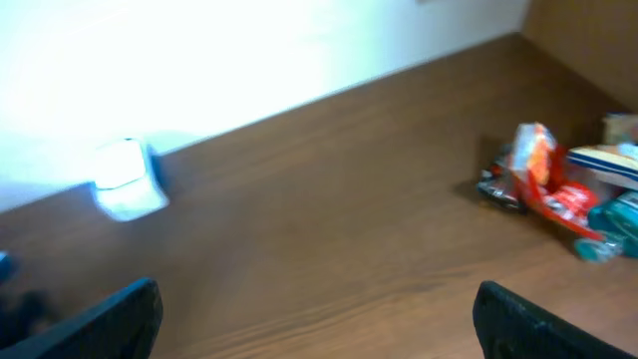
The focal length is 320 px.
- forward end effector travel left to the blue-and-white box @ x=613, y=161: 27 centimeters
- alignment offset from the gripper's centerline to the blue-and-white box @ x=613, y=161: right: 33 centimeters / down: 6 centimeters
